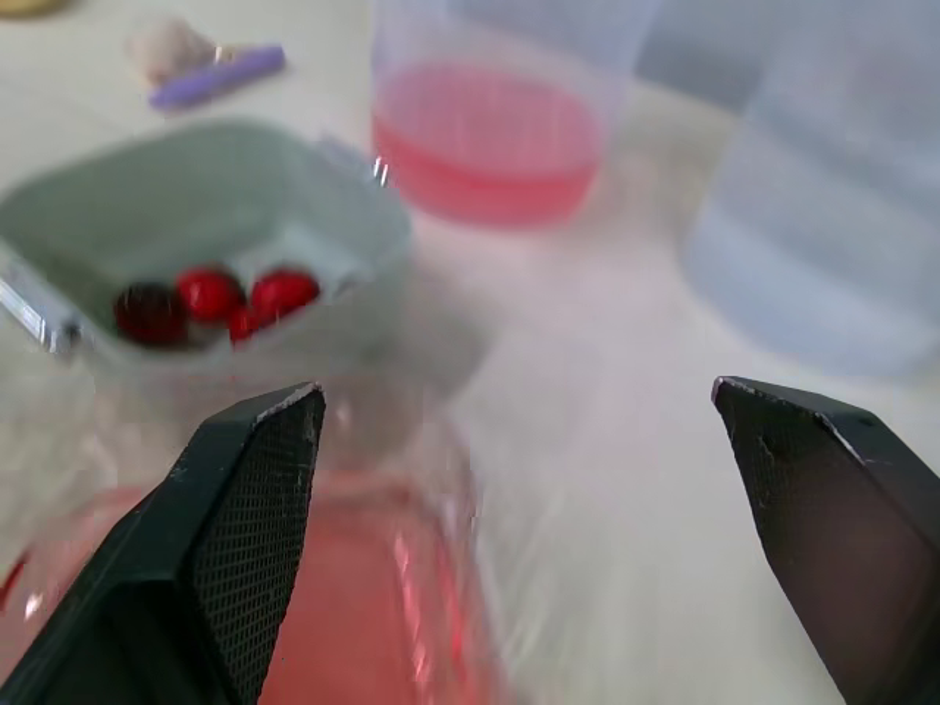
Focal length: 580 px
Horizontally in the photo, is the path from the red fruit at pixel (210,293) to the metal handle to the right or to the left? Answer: left
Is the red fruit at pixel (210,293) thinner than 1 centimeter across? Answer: no
